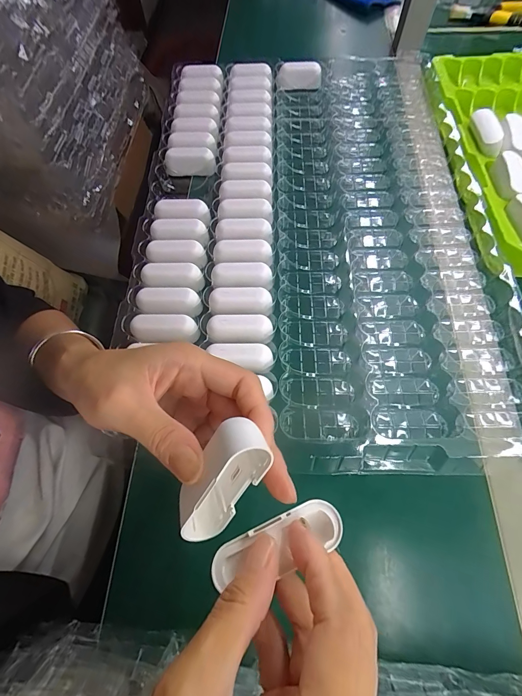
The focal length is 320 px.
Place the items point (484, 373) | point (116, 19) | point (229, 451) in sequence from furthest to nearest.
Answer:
1. point (116, 19)
2. point (484, 373)
3. point (229, 451)

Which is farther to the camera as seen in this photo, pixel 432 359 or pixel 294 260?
pixel 294 260

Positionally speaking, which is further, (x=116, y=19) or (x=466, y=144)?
(x=116, y=19)

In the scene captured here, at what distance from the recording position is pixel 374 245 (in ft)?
1.226

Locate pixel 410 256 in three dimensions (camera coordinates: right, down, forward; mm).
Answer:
(167, -103, 363)

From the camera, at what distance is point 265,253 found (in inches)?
13.58

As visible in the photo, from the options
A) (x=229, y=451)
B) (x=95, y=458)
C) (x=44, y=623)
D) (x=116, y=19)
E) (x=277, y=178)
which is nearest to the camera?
(x=229, y=451)

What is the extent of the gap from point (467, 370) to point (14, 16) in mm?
876

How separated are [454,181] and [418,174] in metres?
0.044

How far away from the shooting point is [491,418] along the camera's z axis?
288 millimetres

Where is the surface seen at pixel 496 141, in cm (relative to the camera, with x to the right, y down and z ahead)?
(28.9, -25.4, 39.9)

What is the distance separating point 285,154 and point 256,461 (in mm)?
416

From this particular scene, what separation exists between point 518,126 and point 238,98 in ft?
1.229

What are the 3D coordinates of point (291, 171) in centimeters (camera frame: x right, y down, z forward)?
(3.9, -22.8, 42.1)

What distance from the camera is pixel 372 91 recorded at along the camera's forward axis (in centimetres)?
49.1

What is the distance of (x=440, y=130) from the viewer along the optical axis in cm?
44.1

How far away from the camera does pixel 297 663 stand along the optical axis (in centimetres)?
14.0

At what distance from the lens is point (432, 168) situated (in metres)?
0.424

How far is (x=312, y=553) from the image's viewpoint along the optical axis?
0.141 m

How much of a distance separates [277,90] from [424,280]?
36.3 cm

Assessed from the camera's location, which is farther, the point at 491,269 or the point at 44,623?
the point at 491,269

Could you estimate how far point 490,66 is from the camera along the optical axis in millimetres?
501

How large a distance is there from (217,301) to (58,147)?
0.659 meters
